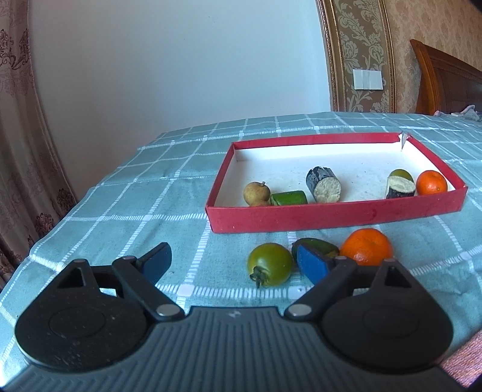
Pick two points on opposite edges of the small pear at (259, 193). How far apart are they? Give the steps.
Physical span: about 3.1 cm
Opposite edges: (242, 194), (270, 193)
Span in the image = sqrt((270 - 242)^2 + (194 - 193)^2) = 28 px
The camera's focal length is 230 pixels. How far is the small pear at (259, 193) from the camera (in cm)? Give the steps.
Distance = focal length * physical span / span in the image = 230 * 3.1 / 28 = 25.5 cm
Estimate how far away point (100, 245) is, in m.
0.241
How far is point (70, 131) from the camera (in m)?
0.776
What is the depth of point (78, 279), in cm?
7.6
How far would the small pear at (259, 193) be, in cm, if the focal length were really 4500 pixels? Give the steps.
Distance = focal length * physical span / span in the image = 4500 * 3.1 / 28 = 498.2 cm
